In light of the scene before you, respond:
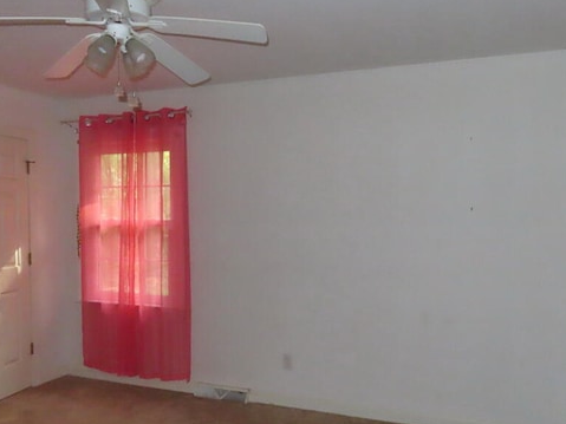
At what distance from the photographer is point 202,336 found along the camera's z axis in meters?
4.01

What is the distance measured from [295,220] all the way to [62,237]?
216cm

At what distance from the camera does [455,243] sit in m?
3.33

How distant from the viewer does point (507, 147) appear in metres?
3.23

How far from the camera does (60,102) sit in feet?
14.7

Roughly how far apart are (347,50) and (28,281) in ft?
10.0

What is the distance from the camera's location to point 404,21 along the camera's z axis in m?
2.69

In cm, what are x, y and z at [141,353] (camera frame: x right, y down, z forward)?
(-114, 114, 404)

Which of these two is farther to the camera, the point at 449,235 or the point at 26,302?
the point at 26,302

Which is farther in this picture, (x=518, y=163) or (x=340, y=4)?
(x=518, y=163)

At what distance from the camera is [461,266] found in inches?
131

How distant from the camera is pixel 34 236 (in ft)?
13.8

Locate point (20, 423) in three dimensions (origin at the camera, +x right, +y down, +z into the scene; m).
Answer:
(-1.79, 1.44, 3.40)

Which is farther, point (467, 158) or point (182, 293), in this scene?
point (182, 293)

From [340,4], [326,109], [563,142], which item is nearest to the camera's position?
[340,4]

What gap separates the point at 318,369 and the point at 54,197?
2.67 metres

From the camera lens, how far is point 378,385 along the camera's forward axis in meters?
3.52

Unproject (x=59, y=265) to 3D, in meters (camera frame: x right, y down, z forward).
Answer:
(-1.95, 0.47, 4.44)

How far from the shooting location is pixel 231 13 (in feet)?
8.33

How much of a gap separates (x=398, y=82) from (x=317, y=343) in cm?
190

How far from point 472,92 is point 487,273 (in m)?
1.15

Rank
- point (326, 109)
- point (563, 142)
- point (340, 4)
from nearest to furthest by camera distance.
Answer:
point (340, 4) → point (563, 142) → point (326, 109)

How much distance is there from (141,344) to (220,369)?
673mm
